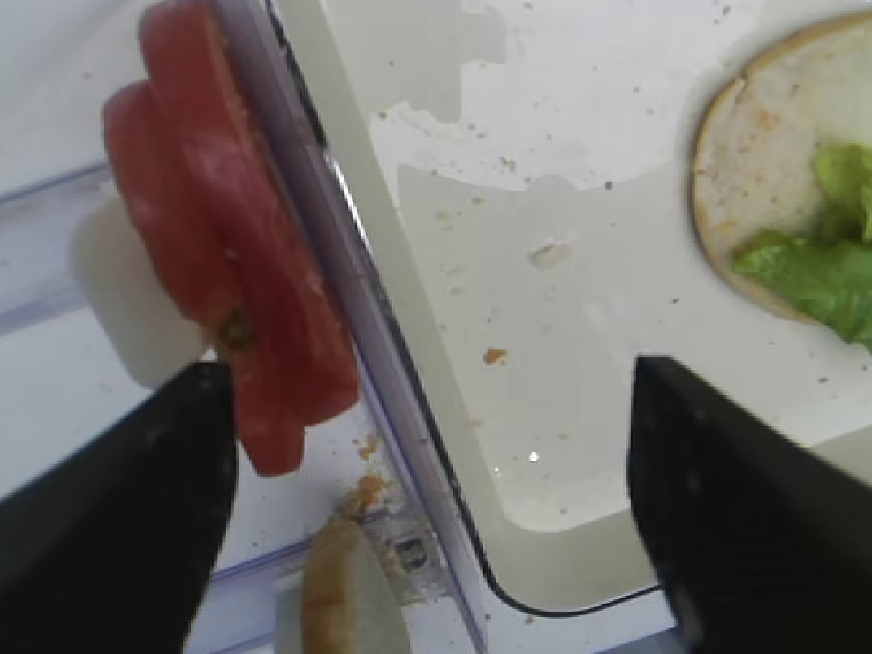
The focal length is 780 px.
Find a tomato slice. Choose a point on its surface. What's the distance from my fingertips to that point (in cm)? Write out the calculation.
Where the fingertips would meet: at (435, 415), depth ≈ 12.1 cm
Tomato slice: at (307, 344), depth ≈ 15.0 cm
Ahead = object depth - fingertip depth = 15.0 - 12.1 = 2.9 cm
Right of the fingertips ≈ -2.4 cm
Down from the fingertips ≈ -0.7 cm
Distance = √(ahead² + right² + down²) = √(2.9² + (-2.4)² + (-0.7)²) = 3.8 cm
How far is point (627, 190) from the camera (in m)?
0.217
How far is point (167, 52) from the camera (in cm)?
14.0
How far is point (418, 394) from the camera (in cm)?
23.5
